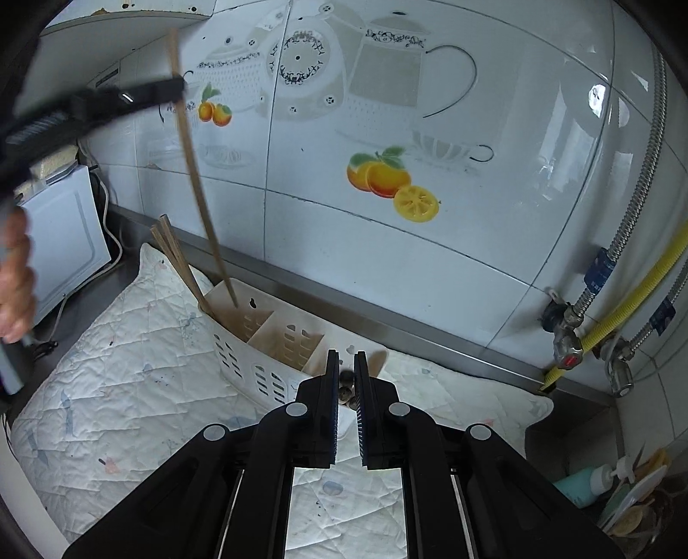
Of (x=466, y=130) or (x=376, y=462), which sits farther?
(x=466, y=130)

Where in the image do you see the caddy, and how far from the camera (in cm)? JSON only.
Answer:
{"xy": [241, 357], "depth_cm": 25.1}

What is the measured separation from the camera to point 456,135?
0.628 feet

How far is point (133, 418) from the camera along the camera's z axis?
0.245 metres

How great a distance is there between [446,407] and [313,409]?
13.26 inches

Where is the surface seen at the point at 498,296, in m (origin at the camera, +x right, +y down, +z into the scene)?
(0.178, 0.004, 0.267)

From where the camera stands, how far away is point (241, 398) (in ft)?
1.046

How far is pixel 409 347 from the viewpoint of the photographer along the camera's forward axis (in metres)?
0.330

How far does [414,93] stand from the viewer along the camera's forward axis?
182 mm

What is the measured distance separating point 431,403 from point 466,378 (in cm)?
7.1

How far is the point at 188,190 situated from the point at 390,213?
12.33 inches

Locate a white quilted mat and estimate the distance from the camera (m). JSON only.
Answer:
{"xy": [129, 387], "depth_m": 0.275}

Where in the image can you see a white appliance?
[65, 240]

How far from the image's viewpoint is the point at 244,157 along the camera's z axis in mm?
279

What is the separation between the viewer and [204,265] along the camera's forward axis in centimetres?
38.6

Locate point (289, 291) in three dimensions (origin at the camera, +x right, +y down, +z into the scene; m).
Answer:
(-0.072, -0.001, 0.349)

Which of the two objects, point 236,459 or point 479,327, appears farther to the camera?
point 479,327

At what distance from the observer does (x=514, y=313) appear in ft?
0.883

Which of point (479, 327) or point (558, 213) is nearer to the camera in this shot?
point (558, 213)

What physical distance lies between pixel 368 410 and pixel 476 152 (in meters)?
0.230
